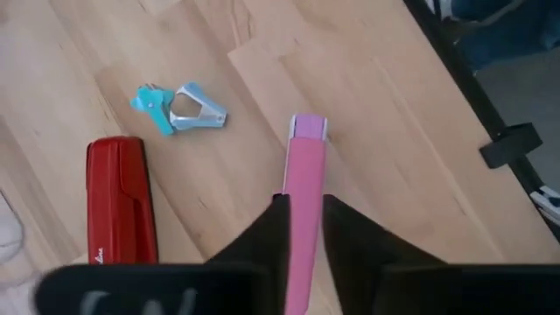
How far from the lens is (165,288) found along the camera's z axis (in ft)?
0.11

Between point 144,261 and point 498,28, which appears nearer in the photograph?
point 144,261

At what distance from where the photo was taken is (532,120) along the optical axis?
1.013 feet

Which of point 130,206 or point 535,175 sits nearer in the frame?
point 130,206

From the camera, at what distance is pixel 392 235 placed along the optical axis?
0.237 ft

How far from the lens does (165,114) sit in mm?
284

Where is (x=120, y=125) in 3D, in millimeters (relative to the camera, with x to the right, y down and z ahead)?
(-179, -38, 310)

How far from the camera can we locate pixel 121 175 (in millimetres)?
265

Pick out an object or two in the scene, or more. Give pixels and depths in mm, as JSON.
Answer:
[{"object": "stapler", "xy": [305, 157], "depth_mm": 251}]

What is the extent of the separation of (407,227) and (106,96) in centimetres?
35.9

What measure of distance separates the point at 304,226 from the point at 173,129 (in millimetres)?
167

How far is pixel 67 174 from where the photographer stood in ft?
1.02

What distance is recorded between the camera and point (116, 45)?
312 mm

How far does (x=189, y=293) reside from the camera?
0.03 metres

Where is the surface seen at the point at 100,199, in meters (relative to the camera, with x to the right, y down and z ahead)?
(-0.166, 0.036, 0.255)

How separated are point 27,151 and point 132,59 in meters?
0.16

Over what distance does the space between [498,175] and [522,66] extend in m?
0.13
